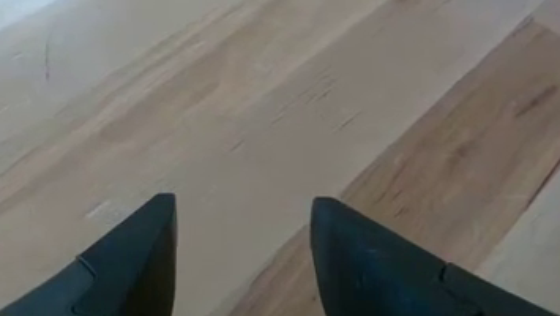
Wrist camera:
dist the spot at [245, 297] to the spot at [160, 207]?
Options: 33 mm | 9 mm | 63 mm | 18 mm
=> 63 mm
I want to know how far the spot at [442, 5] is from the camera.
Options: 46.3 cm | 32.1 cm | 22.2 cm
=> 22.2 cm
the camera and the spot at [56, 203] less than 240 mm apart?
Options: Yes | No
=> Yes
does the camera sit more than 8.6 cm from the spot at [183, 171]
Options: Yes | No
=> Yes
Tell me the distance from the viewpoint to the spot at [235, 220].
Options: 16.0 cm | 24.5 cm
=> 16.0 cm
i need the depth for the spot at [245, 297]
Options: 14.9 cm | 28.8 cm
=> 14.9 cm
